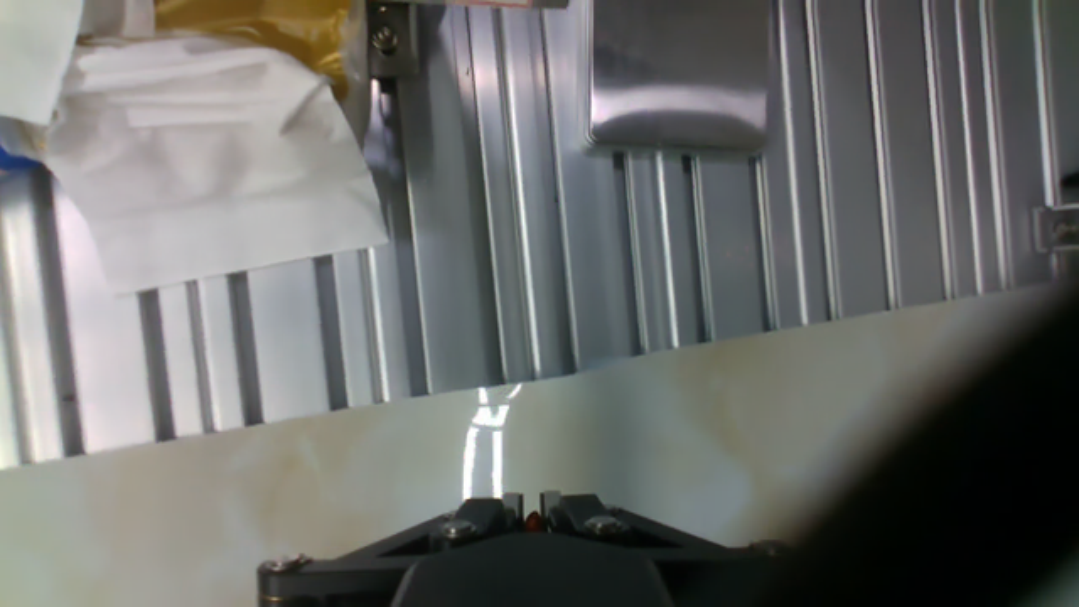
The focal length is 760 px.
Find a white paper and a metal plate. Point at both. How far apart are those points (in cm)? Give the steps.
White paper: pixel (204, 159), depth ≈ 33.0 cm
Metal plate: pixel (680, 49), depth ≈ 39.2 cm
Difference in the image plane ≈ 22.7 cm
Depth difference = 39.2 - 33.0 = 6.2 cm
Straight-line distance = √(difference in the image plane² + depth difference²) = √(22.7² + 6.2²) = 23.5 cm
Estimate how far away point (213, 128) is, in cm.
31.8
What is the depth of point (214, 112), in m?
0.311
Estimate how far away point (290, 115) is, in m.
0.312
